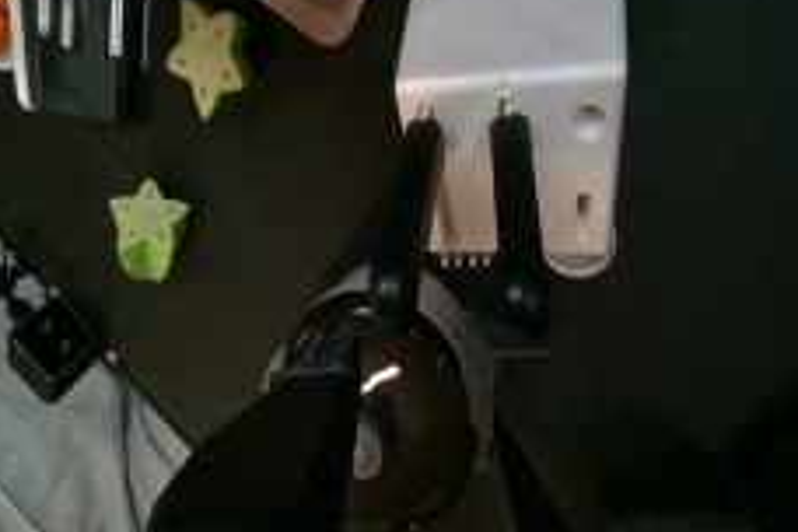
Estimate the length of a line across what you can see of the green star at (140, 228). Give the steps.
Physical size ≈ 4.4 cm
Edges: (112, 221), (180, 238)
Apparent size = √((180 − 112)² + (238 − 221)²) = 70 px
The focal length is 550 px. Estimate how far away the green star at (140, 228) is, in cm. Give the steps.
Distance = focal length × physical size ÷ apparent size = 550 × 4.4 ÷ 70 = 34.6 cm
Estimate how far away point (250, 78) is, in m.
0.31
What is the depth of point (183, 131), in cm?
35.6
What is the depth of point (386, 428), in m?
0.28
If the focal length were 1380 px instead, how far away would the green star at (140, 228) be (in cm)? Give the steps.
Distance = focal length × physical size ÷ apparent size = 1380 × 4.4 ÷ 70 = 86.7 cm
